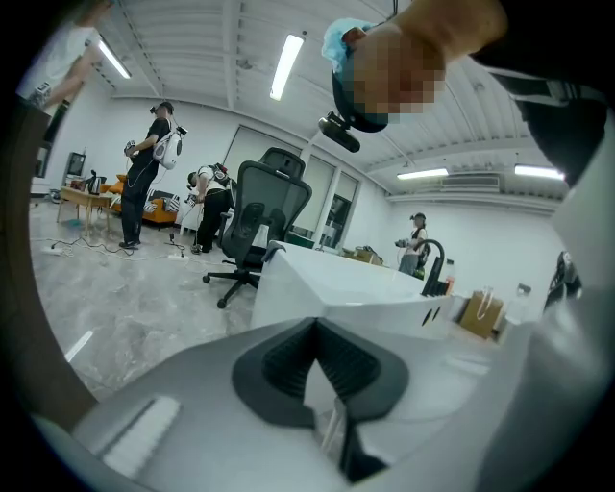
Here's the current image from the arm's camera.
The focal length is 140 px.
Give me the depth of the spot at column 350, row 242. Report lengths in cm. Don't use digits. -> Three hundred eighty-two centimetres.
The spot at column 226, row 143 vs the spot at column 275, row 293: is the first one farther from the camera? -> Yes.
Estimate the real-world distance between the spot at column 226, row 143 and the spot at column 327, row 194. Report lengths in cm. Don't use digits. -> Two hundred fifty-six centimetres.
how about the spot at column 231, row 140, is it farther than 180 centimetres from the camera -> Yes.
